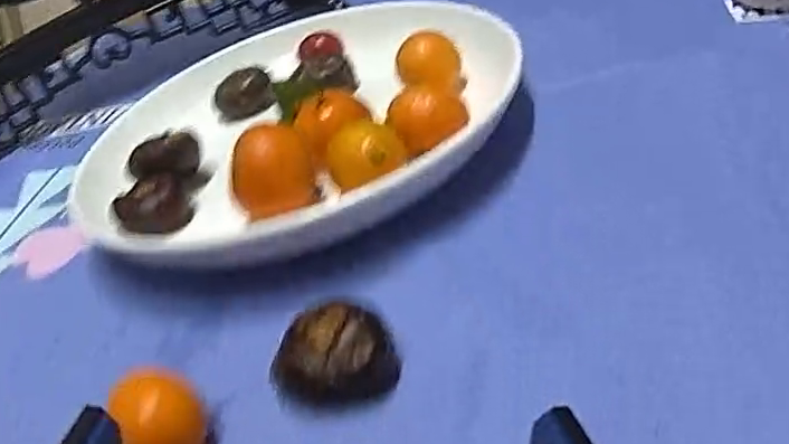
For the dark brown fruit at pixel (338, 355), is its width over 20 millimeters? Write 1 for yes and 0 for no. 1
